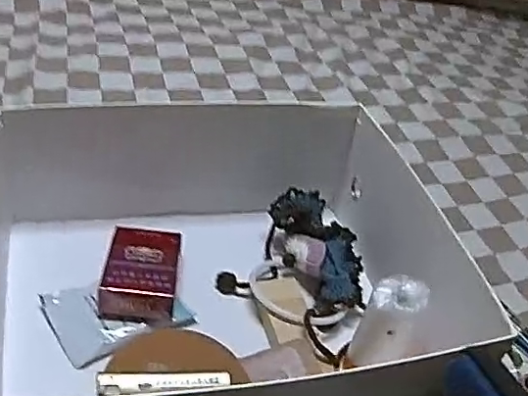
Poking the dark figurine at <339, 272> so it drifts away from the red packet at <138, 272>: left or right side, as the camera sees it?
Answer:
left
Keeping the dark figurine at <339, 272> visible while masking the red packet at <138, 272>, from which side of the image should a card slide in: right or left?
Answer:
left
